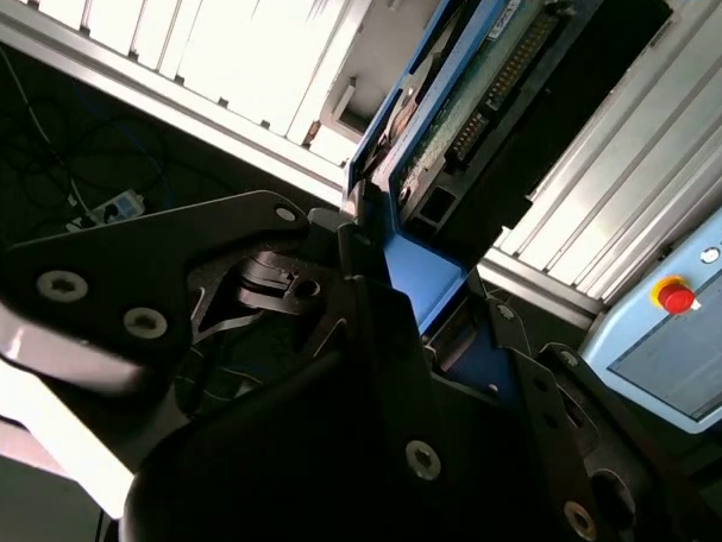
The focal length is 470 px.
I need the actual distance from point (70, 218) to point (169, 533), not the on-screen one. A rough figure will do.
61 inches
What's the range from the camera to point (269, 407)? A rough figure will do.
3 inches
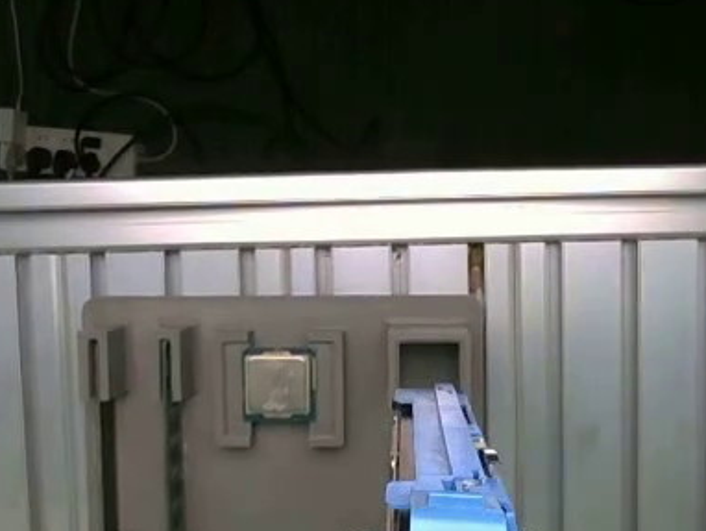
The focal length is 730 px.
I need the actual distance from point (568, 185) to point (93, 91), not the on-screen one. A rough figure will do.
42 inches
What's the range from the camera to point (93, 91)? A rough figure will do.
50 inches
